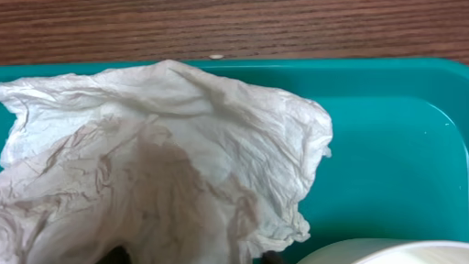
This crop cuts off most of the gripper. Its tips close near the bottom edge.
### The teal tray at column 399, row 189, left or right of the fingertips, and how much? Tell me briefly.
It comes to 0.099 meters to the right.

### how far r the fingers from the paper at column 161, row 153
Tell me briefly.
Around 0.048 meters, I'd say.

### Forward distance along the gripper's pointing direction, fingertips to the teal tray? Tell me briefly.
0.050 meters along the approach axis.

